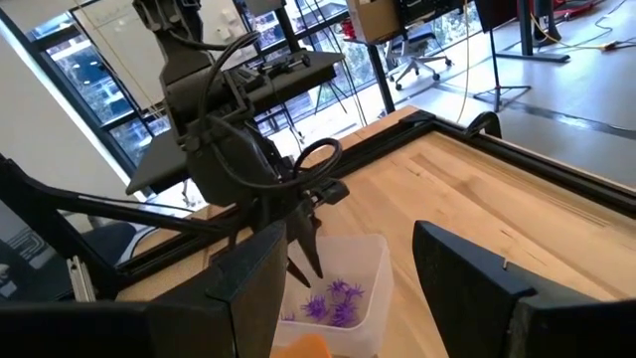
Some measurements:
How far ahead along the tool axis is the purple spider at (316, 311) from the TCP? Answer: Roughly 22.7 cm.
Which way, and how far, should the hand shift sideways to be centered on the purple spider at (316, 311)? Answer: Left by 2.1 cm.
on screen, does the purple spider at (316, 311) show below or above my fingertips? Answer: Below.
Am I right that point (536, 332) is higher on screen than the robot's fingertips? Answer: No.
